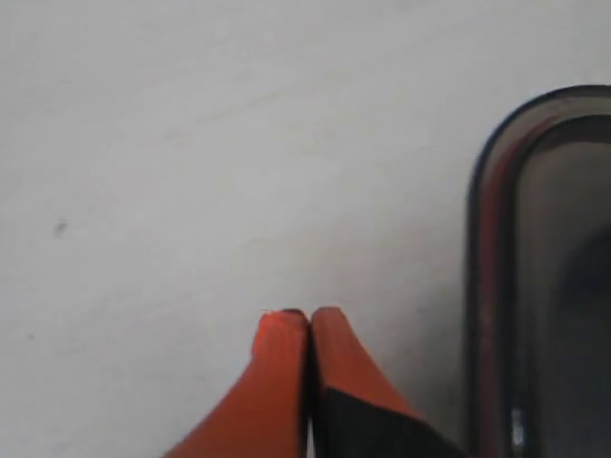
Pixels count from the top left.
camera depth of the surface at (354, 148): 22.8 centimeters.
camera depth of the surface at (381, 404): 8.1 centimeters.
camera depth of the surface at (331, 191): 21.9 centimeters.
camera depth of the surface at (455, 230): 21.8 centimeters.
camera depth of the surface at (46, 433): 17.7 centimeters.
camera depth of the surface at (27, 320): 18.8 centimeters.
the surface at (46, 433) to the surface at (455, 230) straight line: 15.9 centimeters.
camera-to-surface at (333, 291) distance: 20.4 centimeters.
